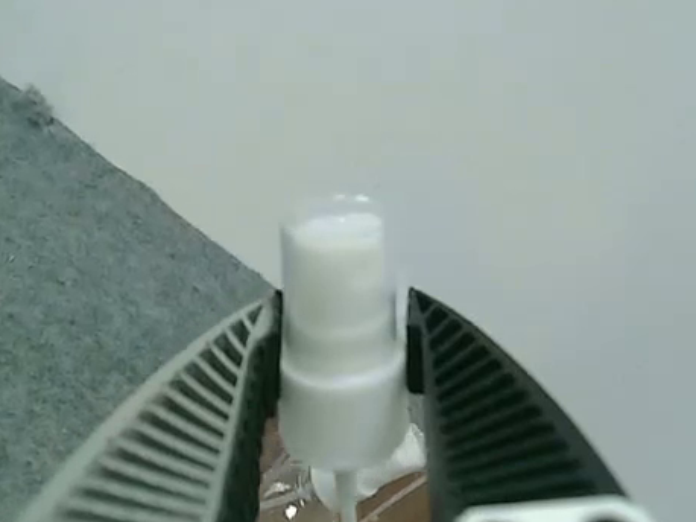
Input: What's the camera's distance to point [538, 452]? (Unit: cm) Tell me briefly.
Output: 9.1 centimetres.
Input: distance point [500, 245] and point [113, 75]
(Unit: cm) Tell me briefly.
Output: 33.0 centimetres or so.
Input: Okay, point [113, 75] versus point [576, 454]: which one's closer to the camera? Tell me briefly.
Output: Should be point [576, 454].
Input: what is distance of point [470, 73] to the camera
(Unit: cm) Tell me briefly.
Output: Maybe 48.5 centimetres.
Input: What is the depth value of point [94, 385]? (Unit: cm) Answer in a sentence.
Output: Point [94, 385] sits about 34.6 centimetres away.
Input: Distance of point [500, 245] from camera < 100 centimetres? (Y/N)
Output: Y
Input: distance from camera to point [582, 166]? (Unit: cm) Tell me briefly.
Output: Roughly 49.8 centimetres from the viewpoint.
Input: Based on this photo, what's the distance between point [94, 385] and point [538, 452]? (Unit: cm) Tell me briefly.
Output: About 29.7 centimetres apart.
